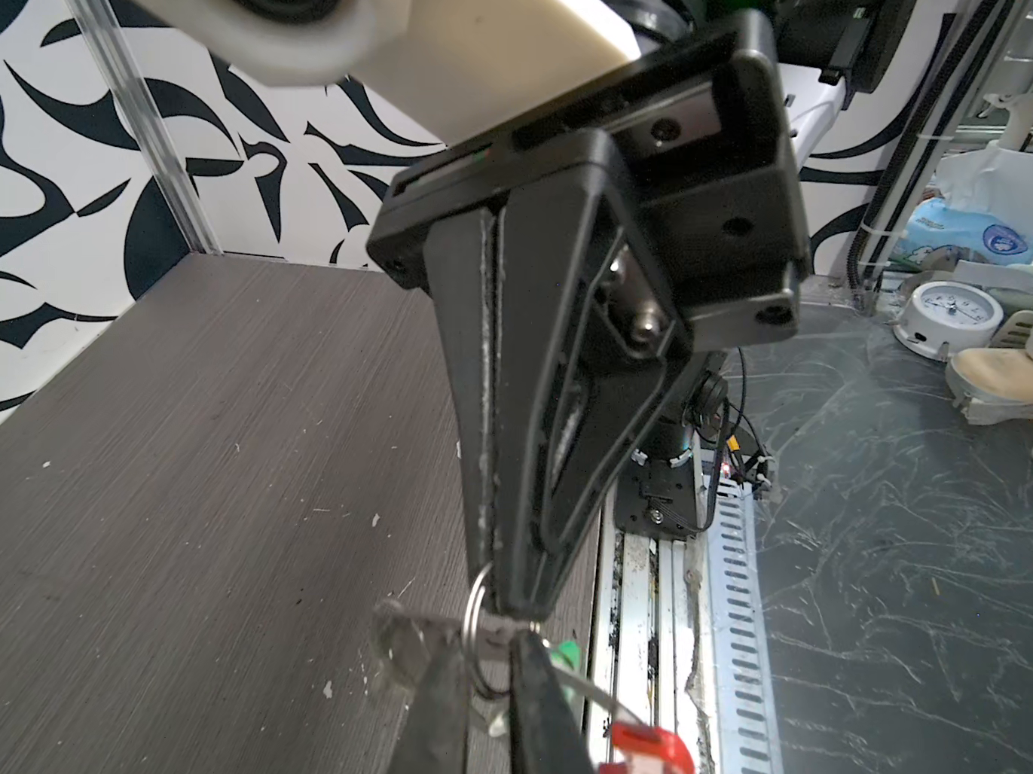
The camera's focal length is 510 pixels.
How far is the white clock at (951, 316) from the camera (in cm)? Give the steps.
Actual size ≈ 9.2 cm
Edge pixels: (931, 357), (967, 285)
Size in pixels = √((967 - 931)² + (357 - 285)²) = 80 px
Depth = focal length × actual size / size in pixels = 510 × 9.2 / 80 = 58.6 cm
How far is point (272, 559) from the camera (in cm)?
46.3
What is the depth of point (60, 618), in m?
0.438
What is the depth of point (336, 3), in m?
0.079
